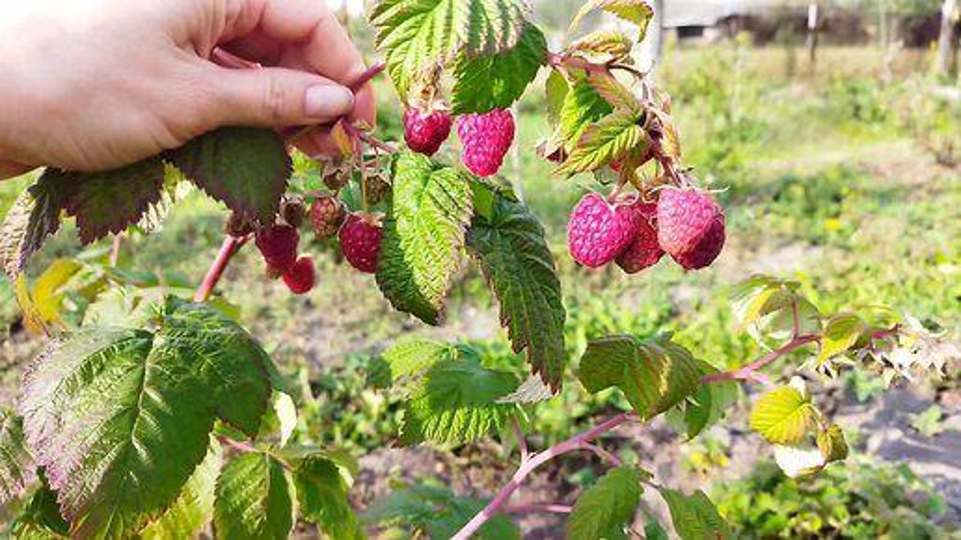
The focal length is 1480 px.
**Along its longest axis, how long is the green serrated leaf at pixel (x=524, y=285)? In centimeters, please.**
6.5

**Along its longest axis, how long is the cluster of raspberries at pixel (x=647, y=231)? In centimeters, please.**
5.3

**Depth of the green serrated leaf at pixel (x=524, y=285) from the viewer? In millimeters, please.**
480

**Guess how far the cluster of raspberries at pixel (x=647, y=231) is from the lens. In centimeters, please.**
52.1

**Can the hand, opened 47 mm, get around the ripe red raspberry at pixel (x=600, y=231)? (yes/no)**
Yes

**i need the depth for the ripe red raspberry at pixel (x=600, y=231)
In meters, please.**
0.503

